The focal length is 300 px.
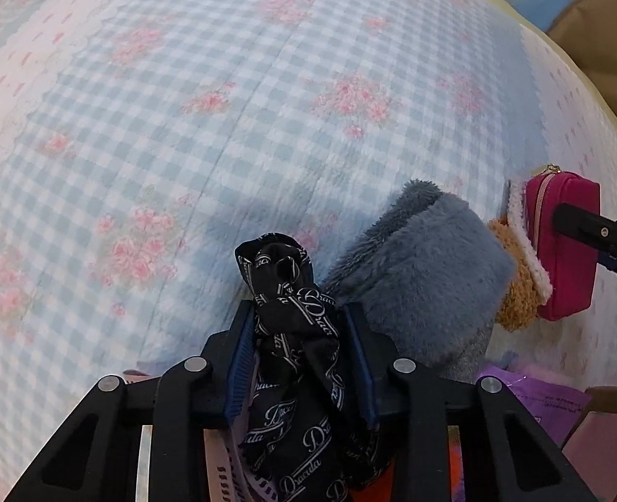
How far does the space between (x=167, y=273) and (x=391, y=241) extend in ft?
0.348

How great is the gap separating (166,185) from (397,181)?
0.437ft

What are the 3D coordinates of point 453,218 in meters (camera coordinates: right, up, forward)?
(0.061, 0.013, 0.113)

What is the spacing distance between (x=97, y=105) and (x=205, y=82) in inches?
3.04

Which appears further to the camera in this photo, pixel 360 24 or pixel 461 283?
pixel 360 24

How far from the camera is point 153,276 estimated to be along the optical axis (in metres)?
0.134

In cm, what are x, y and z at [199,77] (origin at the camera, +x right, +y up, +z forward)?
(-7.0, 11.3, 15.9)

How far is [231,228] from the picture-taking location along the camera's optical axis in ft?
0.479

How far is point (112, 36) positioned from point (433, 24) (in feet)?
0.990

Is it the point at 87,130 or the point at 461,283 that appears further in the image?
the point at 87,130

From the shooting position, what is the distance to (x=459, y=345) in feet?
0.323

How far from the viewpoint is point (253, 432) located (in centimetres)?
8.1

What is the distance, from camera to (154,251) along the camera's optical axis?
13.6 centimetres

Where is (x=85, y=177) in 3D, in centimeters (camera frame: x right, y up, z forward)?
(-13.1, 4.2, 13.4)

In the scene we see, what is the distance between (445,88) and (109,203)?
25.5 centimetres

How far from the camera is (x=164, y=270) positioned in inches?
5.32

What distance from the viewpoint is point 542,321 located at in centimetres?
17.8

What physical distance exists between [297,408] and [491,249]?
0.101 metres

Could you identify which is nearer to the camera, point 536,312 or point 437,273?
point 437,273

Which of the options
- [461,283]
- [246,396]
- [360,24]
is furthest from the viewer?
[360,24]

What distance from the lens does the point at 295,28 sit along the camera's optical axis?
181 millimetres

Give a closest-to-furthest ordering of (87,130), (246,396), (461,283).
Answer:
(246,396) → (461,283) → (87,130)

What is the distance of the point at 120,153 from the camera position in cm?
14.0
